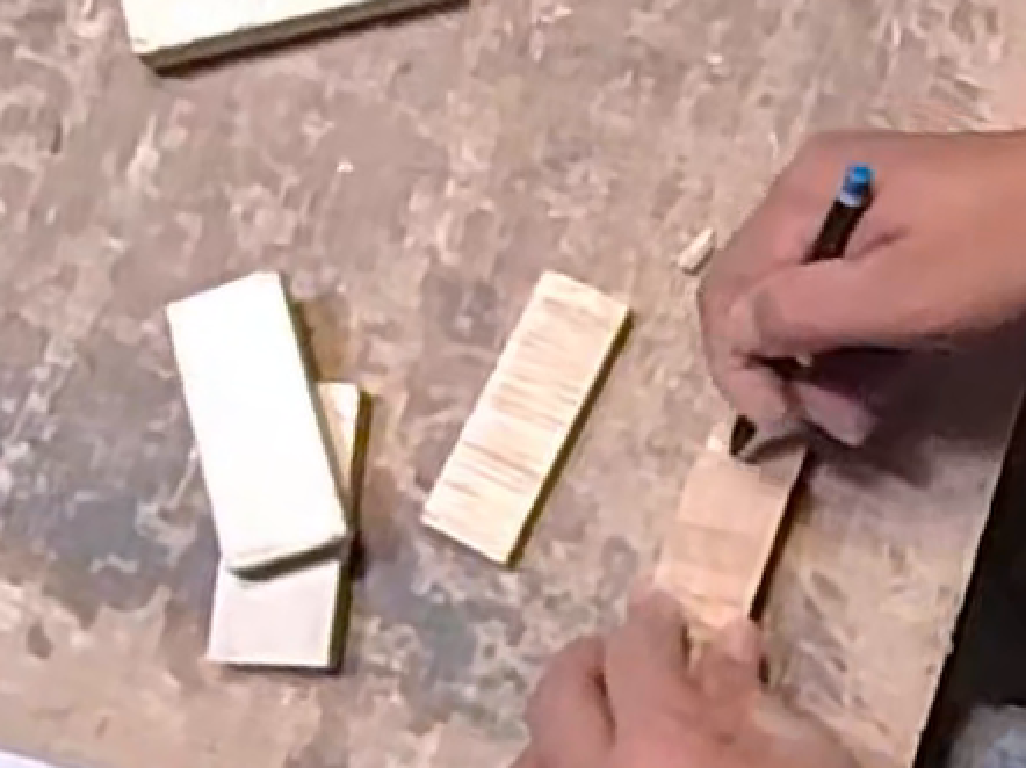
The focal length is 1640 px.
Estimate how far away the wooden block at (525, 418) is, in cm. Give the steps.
Edge pixels: (588, 284), (462, 547)
Real size ≈ 8.9 cm
Size in the image = √((588 − 462)² + (547 − 284)²) = 292 px
Distance = focal length × real size / size in the image = 1640 × 8.9 / 292 = 50.0 cm
